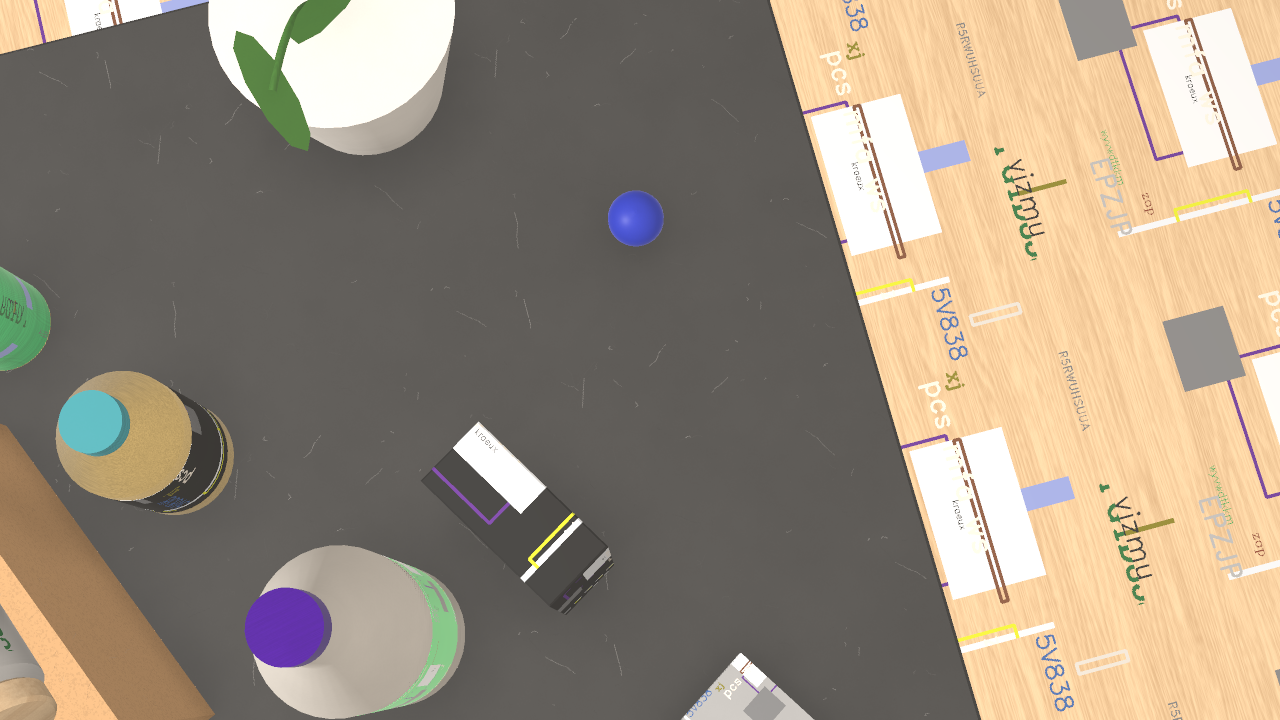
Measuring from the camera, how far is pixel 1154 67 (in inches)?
76.68

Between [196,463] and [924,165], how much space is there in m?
1.195

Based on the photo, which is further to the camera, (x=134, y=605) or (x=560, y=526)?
(x=134, y=605)

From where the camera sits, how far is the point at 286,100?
803 millimetres

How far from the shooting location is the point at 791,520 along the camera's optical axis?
0.966m

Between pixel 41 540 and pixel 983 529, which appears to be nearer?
pixel 41 540

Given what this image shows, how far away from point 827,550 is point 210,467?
1.104 feet

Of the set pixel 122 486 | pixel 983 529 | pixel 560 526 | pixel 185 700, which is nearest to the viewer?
pixel 560 526

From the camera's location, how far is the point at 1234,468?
1.873m

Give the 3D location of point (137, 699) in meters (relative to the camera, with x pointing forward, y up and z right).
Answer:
(0.833, -0.162, -0.239)

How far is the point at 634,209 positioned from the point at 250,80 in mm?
247

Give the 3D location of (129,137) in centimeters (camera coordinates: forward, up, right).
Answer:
(100.4, 12.8, -29.3)

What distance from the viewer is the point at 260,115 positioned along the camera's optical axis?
100.6 cm

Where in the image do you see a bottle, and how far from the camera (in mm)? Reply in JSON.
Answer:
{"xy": [354, 633], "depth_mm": 723}

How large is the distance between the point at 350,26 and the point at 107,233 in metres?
0.209

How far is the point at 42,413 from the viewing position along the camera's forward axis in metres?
0.977

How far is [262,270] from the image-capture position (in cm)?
99.1

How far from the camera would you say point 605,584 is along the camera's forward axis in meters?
0.961

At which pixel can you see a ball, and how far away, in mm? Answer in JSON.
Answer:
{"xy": [635, 218], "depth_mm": 963}
